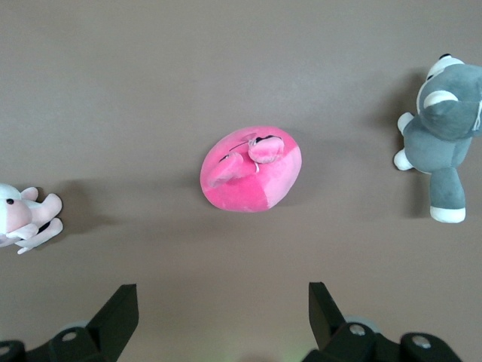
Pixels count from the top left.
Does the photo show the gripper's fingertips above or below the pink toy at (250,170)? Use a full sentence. In the photo, the gripper's fingertips are below the pink toy at (250,170).
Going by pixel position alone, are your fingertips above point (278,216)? No.
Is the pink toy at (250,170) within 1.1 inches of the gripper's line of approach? no
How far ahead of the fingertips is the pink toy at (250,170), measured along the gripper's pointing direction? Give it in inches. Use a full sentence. Along the tool axis, the pink toy at (250,170) sits beyond the tool tip by 11.4 inches.
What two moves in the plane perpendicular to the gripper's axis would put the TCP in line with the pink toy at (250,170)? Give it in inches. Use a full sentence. In gripper coordinates, pointing the fingers straight at the pink toy at (250,170) calls for a shift of 1.0 inches to the right and 1.8 inches up.
